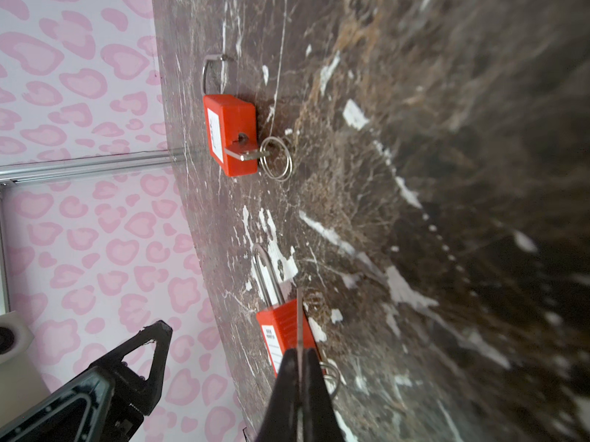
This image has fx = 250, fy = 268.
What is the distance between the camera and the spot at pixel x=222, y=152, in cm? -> 15.2
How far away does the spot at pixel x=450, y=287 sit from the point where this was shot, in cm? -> 6.7
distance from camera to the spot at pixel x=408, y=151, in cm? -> 6.9
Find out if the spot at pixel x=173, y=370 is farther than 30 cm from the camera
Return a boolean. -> true
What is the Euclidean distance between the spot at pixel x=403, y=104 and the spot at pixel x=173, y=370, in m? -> 0.735
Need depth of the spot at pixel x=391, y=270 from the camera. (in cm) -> 8.4
